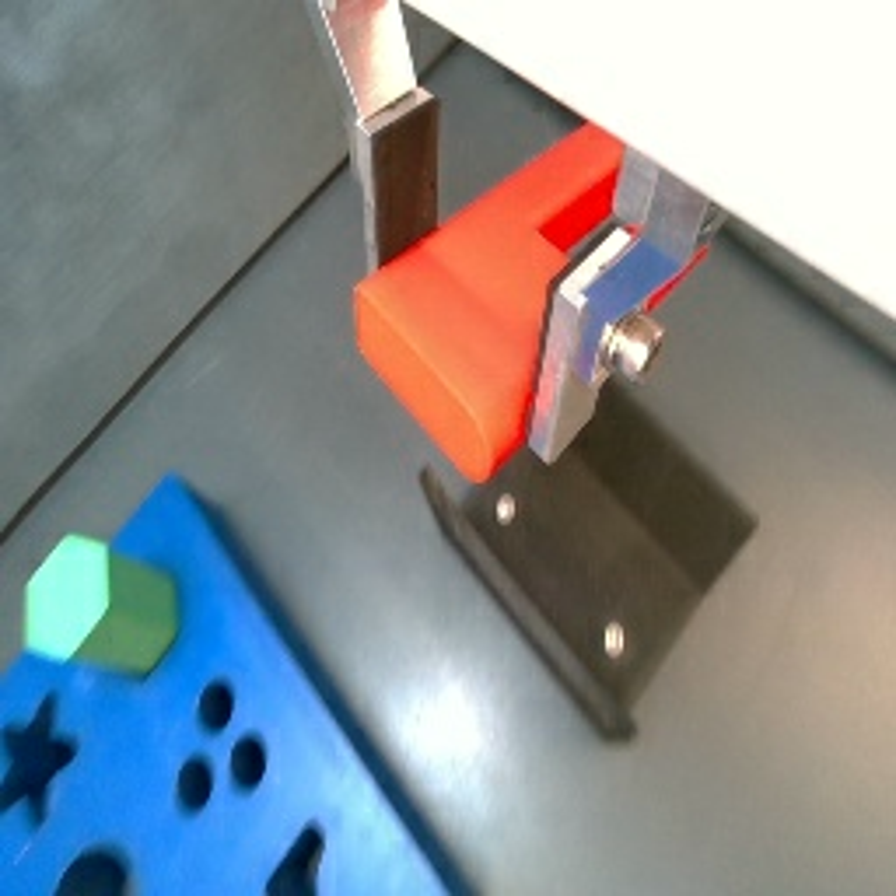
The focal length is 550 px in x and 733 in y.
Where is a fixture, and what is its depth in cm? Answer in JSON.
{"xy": [603, 533], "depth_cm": 29.6}
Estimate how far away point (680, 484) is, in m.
0.27
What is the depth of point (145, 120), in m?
0.35
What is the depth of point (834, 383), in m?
0.31
